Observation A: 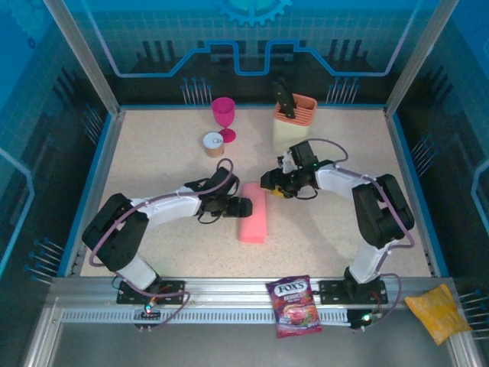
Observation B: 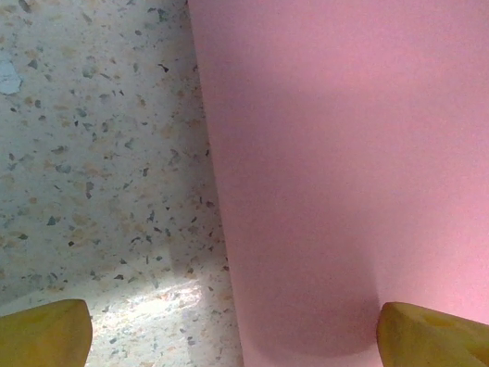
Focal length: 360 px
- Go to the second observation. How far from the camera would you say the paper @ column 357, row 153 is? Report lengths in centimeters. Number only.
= 9.2
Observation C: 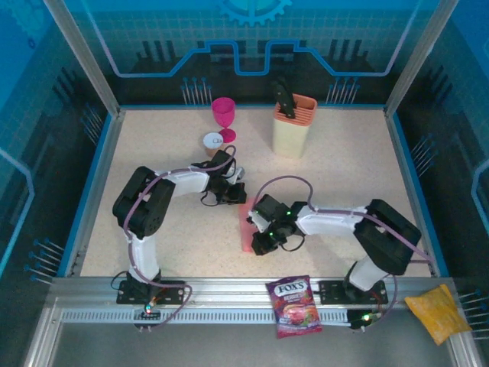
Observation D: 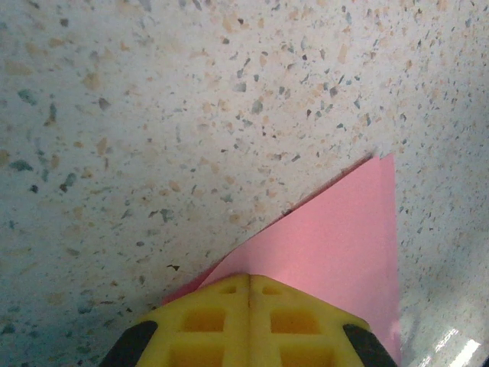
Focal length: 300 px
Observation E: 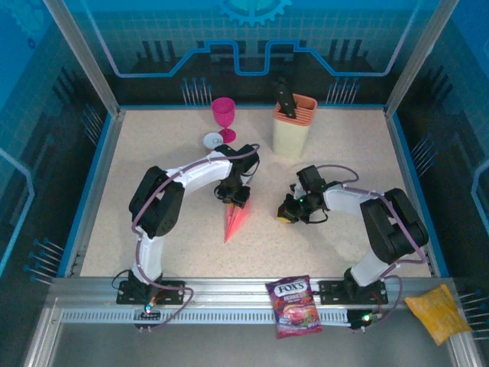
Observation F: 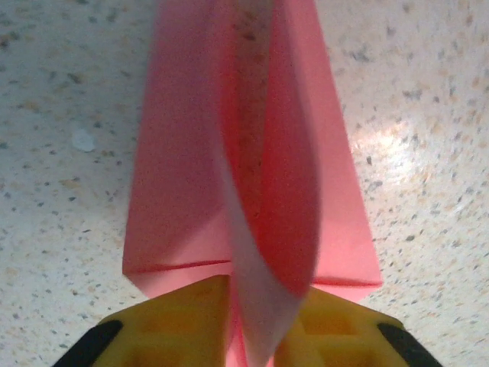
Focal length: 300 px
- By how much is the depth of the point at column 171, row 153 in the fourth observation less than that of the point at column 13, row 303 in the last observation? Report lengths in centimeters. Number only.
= 6.2
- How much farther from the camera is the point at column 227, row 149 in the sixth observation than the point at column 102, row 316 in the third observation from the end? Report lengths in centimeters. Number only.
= 3.2
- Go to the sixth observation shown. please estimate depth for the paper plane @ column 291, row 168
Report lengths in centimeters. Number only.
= 10.8
